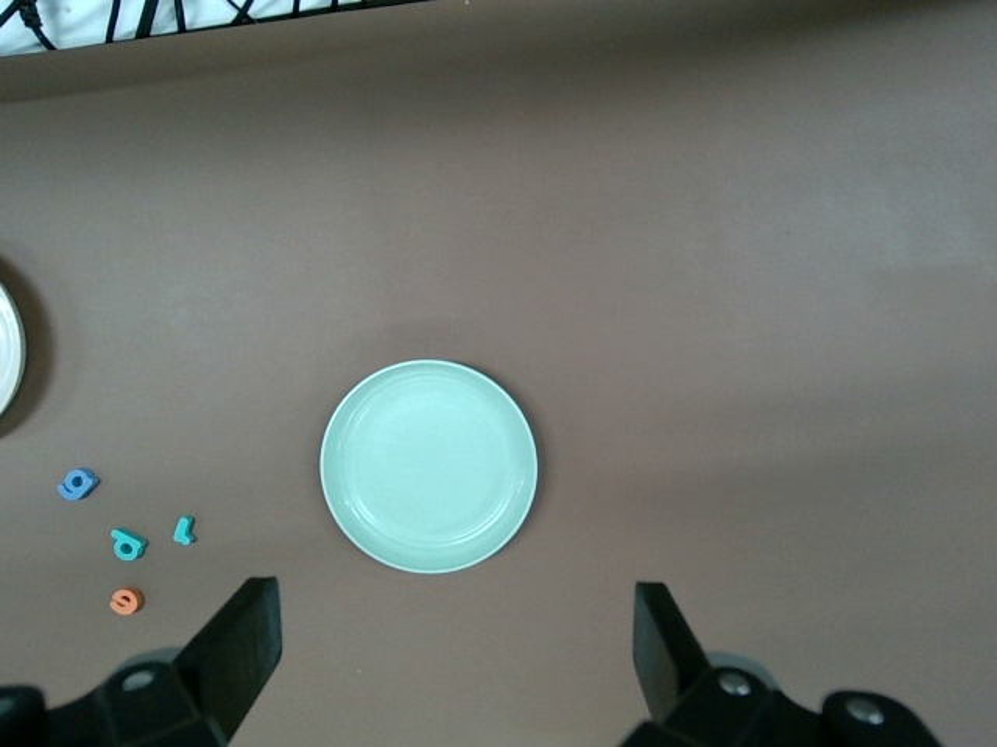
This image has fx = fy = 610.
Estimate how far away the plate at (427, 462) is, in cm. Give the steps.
True span ≈ 20.0 cm
Opposite edges: (352, 390), (505, 543)
Apparent span = √((505 − 352)² + (543 − 390)²) = 216 px
Depth = focal length × true span / apparent span = 610 × 20.0 / 216 = 56.5 cm
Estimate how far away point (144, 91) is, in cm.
55.2
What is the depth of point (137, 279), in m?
0.566
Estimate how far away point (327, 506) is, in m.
0.582
